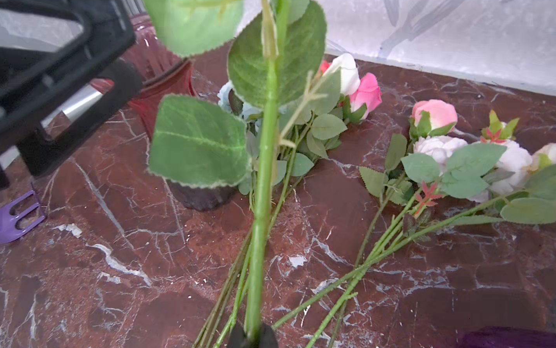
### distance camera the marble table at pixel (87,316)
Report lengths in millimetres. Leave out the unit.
306

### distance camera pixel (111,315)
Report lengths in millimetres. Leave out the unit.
306

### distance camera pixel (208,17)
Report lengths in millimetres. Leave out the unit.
88

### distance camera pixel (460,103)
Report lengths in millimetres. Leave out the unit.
449

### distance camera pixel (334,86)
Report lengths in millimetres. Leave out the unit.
384

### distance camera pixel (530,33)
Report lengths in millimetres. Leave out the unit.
438

